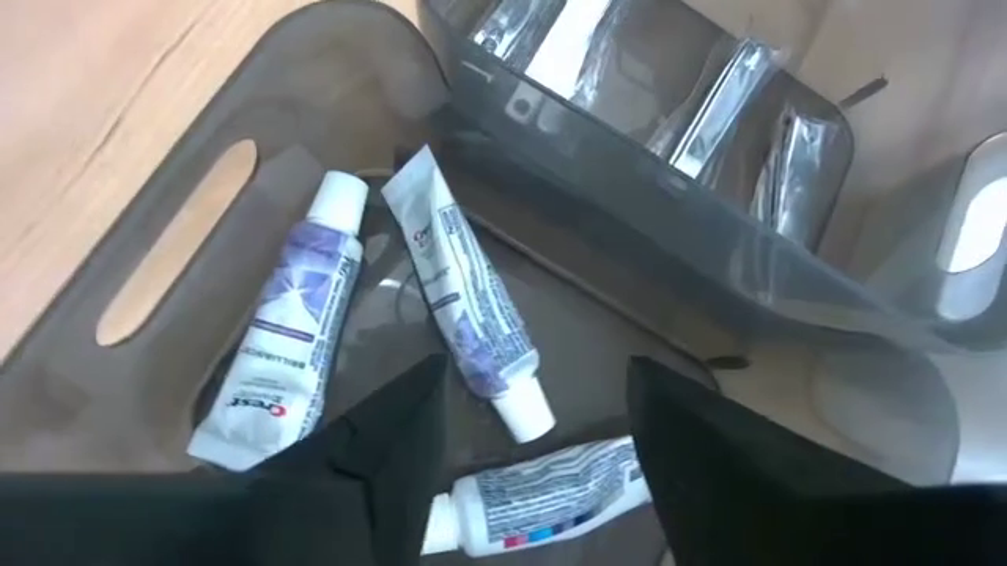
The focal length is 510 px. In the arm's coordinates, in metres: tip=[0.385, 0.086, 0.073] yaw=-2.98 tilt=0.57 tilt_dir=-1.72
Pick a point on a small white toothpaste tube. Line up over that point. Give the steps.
Small white toothpaste tube: at (263, 415)
Where the gripper would land: (495, 375)
Error right in the picture: about -0.072 m
Error up in the picture: about -0.014 m
Picture right, in the arm's axes = (cos(yaw), sin(yaw)) = (cos(-2.98), sin(-2.98)) = (-0.987, -0.161)
Picture up, in the arm's axes = (-sin(yaw), cos(yaw)) = (0.161, -0.987)
Move = error right * picture right + error up * picture up = -0.072 * (-0.987, -0.161) + (-0.014) * (0.161, -0.987) = (0.069, 0.025) m
Goal = tip + move = (0.385, 0.086) + (0.069, 0.025) = (0.454, 0.111) m
Length of the move = sqrt(0.069^2 + 0.025^2) = 0.073 m
Lined up before moving (within 0.02 m)? 0.073 >= 0.02, so no
